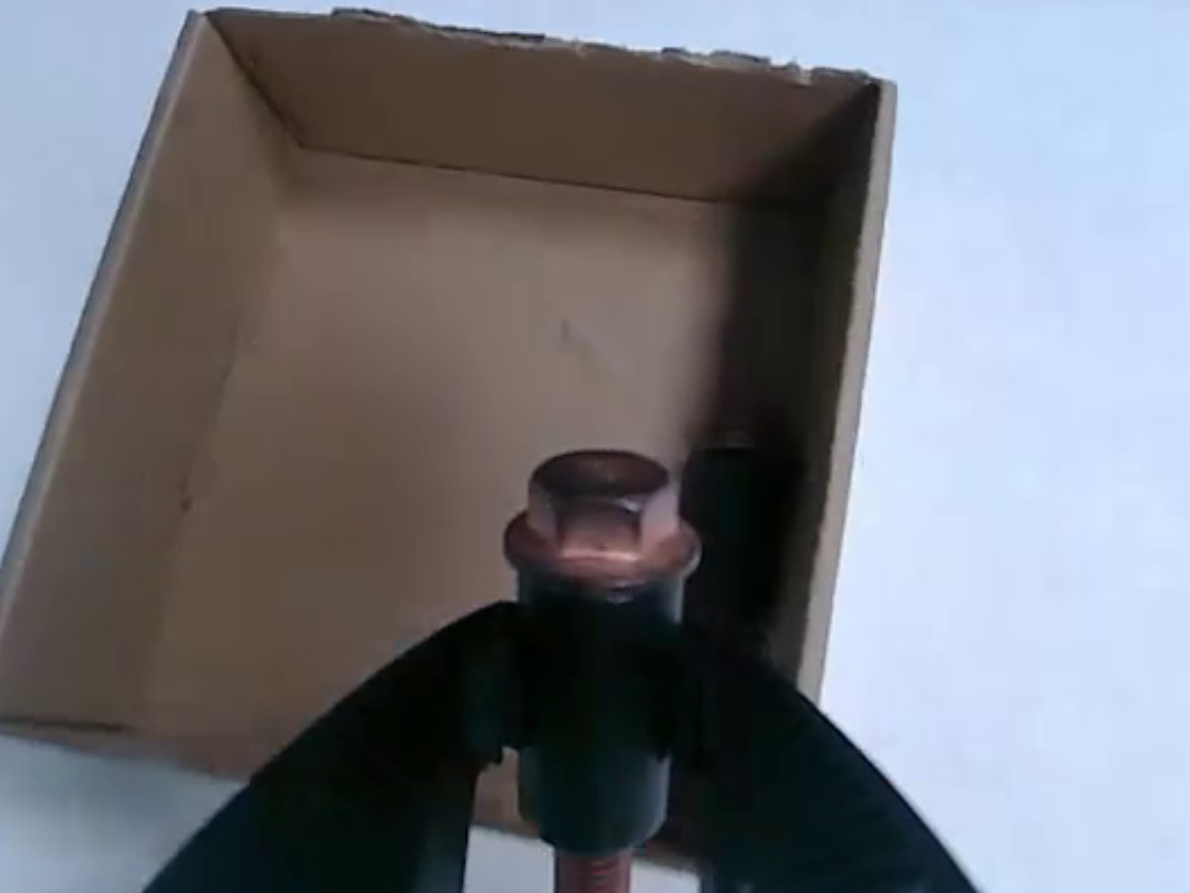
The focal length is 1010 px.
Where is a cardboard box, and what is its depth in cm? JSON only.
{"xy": [417, 259], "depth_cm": 25.8}
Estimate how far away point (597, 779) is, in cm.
12.9
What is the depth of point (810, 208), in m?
0.247
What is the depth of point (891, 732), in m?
0.219
